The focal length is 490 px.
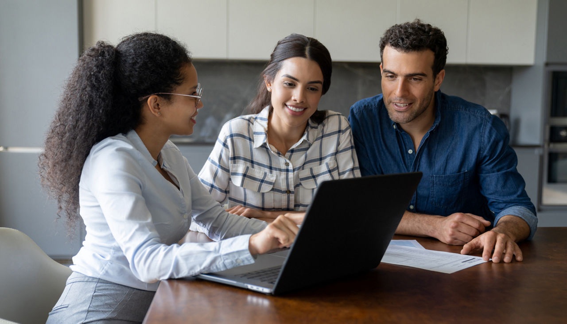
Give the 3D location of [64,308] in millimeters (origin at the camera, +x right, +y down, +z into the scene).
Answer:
(-496, 332, 1115)

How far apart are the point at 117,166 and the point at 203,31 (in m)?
2.78

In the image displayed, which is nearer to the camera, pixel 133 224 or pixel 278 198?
pixel 133 224

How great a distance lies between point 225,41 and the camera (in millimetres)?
3729

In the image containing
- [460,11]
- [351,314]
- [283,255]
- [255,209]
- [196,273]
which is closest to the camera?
[351,314]

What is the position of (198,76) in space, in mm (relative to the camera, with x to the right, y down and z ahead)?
(-716, -720, 4160)

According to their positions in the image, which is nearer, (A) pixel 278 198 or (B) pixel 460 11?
(A) pixel 278 198

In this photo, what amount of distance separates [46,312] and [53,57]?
8.95 ft

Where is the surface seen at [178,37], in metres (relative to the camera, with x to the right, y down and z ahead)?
(-0.79, -0.94, 3.71)

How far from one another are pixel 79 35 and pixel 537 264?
3334mm

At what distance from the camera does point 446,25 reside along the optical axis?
12.5 feet

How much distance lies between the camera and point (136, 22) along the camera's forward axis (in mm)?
3643

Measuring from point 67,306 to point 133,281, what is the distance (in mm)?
148

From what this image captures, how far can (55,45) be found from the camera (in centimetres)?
352

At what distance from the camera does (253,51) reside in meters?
3.75

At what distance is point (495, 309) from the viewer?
0.86 metres

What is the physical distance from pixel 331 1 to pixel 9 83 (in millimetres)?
2432

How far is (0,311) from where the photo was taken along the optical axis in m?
1.17

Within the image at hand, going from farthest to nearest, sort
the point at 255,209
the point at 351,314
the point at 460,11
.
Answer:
the point at 460,11 → the point at 255,209 → the point at 351,314

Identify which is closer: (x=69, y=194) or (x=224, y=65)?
(x=69, y=194)

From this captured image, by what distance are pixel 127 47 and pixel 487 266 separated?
1031mm

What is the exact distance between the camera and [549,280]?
1.04m

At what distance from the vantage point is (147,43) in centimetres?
127
